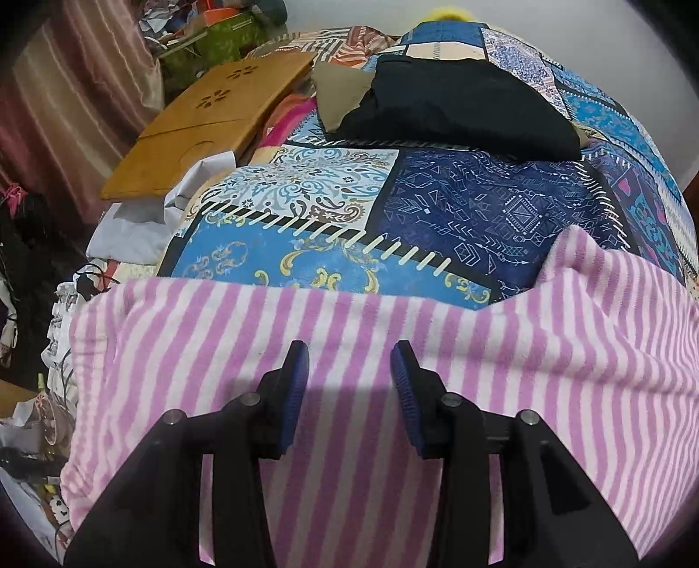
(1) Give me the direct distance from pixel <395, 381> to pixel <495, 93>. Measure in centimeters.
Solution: 30.6
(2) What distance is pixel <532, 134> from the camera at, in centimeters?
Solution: 18.8
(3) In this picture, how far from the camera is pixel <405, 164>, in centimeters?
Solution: 19.8
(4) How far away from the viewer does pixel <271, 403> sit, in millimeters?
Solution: 76
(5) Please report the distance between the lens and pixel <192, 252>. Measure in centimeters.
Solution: 14.4
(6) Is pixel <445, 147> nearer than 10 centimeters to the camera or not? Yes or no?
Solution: no
